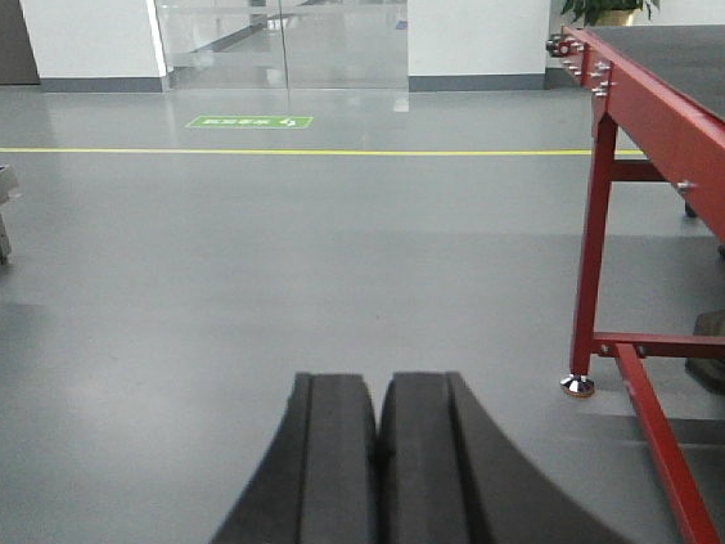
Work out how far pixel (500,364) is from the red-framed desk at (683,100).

85.6 centimeters

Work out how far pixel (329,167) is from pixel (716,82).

213.1 centimeters

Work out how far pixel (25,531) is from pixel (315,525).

141.1 centimeters

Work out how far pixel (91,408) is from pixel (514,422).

99.6 centimeters

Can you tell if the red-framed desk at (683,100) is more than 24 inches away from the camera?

yes

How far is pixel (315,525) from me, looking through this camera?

8.7 centimeters

